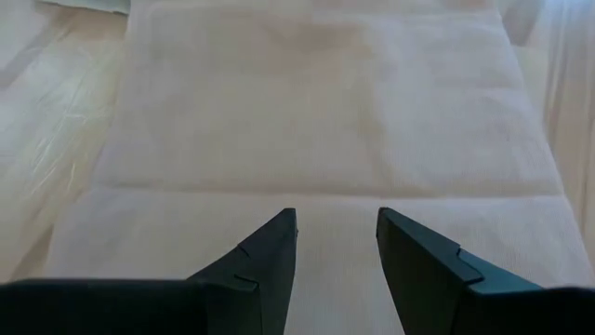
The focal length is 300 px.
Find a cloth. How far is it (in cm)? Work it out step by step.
Pixel: (331, 110)
Endpoints: (96, 167), (554, 167)
Size in pixels = 554 - 96 = 458 px
True size ≈ 23.9 cm
Distance = focal length · true size / size in pixels = 300 · 23.9 / 458 = 15.7 cm
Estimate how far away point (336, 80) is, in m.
0.178
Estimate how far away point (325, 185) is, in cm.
15.1
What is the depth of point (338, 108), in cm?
17.0
